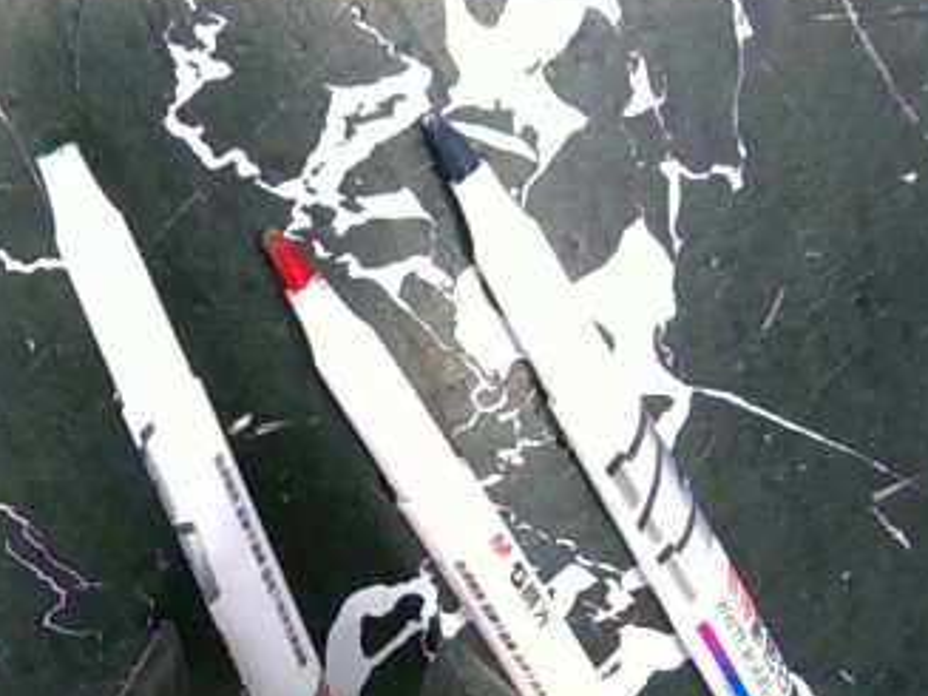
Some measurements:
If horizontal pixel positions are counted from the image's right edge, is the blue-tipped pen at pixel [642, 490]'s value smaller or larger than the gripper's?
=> smaller
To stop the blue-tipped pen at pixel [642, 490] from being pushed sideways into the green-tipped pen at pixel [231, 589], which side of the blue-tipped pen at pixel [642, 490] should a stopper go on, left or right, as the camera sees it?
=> left
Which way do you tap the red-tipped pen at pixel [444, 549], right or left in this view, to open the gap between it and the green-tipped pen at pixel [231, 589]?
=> right
